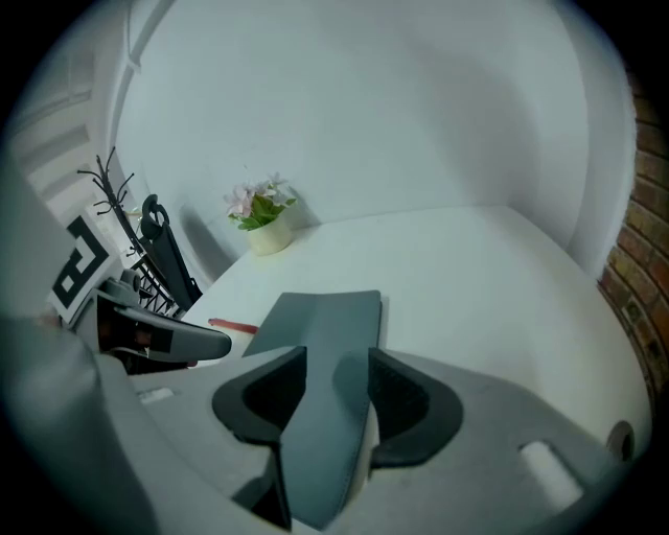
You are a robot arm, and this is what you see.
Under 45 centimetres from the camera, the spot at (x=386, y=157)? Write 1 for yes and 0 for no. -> 1
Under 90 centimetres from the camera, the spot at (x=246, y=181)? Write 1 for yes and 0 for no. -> 1
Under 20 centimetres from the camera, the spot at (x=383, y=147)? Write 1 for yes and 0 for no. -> 0
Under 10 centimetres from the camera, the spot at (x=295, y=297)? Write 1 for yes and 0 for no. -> 0
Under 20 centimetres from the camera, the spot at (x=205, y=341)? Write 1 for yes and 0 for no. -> 1
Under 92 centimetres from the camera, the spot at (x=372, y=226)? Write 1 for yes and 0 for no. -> 1
